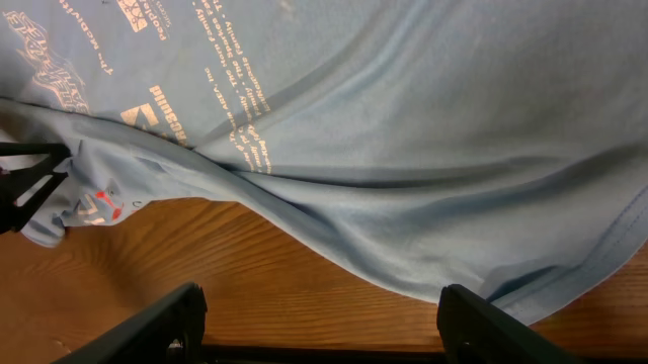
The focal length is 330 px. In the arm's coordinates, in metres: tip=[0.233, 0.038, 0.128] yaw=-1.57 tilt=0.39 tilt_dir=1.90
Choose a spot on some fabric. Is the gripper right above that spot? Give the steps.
Fabric: pixel (421, 127)
Where the gripper would land: (404, 127)
Error right in the picture ~ 0.010 m
Error up in the picture ~ 0.001 m
Picture right, in the arm's axes = (cos(yaw), sin(yaw)) = (cos(-1.57), sin(-1.57)) = (0.001, -1.000)
Picture up, in the arm's axes = (-sin(yaw), cos(yaw)) = (1.000, 0.001)
Move = error right * picture right + error up * picture up = 0.010 * (0.001, -1.000) + 0.001 * (1.000, 0.001) = (0.001, -0.010) m
Goal = tip + move = (0.233, 0.038) + (0.001, -0.010) = (0.234, 0.028) m
Length of the move = sqrt(0.001**2 + (-0.010)**2) = 0.010 m
Lined up (within 0.02 m)? 0.010 < 0.02, so yes
